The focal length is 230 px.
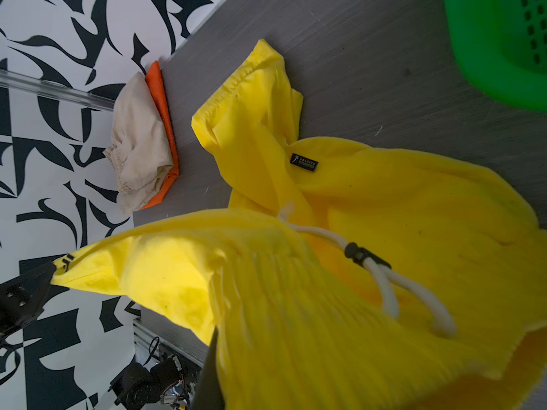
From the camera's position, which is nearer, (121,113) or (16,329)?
(16,329)

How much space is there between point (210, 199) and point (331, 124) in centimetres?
28.6

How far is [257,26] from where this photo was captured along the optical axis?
396 mm

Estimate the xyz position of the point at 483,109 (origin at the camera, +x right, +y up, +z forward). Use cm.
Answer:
(19.2, 8.3, 24.0)

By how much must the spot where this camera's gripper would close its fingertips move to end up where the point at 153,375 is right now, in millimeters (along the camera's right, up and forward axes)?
(-278, -334, 426)

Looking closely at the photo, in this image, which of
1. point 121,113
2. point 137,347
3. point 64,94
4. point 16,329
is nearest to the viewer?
point 16,329

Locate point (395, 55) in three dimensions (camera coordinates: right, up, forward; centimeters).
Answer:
(13.5, 15.8, 27.9)

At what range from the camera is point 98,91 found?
0.70m

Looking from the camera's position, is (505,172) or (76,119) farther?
(76,119)

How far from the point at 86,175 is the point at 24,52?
33.1cm

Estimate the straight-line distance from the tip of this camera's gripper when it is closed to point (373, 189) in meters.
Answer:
0.23

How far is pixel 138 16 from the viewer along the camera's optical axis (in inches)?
18.94

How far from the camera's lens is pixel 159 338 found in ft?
2.15

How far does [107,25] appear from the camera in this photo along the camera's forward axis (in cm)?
48.5

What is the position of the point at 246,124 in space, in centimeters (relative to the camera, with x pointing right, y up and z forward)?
(-4.3, 11.0, 33.8)

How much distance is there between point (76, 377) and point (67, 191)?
54.0 centimetres

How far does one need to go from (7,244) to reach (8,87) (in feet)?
1.36

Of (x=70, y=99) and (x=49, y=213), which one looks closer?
(x=49, y=213)

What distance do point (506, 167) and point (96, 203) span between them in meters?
0.94

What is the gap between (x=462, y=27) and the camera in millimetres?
174

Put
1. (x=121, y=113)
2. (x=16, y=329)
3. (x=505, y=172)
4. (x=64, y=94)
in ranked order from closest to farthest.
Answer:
(x=505, y=172)
(x=16, y=329)
(x=121, y=113)
(x=64, y=94)

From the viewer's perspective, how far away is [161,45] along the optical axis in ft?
1.86

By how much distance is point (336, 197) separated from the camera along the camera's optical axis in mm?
292

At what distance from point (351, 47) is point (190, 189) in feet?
1.33

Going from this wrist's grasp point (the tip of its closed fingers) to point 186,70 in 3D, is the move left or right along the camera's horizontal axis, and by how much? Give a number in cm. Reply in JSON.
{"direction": "left", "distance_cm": 19.5}

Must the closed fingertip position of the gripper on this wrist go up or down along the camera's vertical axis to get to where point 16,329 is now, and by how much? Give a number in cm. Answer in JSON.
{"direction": "down", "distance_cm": 13.1}

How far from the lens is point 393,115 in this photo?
28.2 cm
